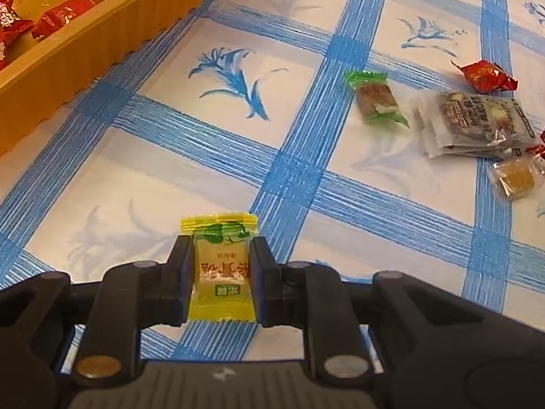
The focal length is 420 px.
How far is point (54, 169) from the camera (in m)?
0.221
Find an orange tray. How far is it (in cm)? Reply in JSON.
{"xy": [144, 22], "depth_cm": 25.6}
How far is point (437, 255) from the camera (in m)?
0.192
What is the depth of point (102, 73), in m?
0.261
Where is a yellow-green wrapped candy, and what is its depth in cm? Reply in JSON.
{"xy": [222, 276], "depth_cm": 14.2}
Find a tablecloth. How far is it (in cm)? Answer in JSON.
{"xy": [291, 22], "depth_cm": 29.6}
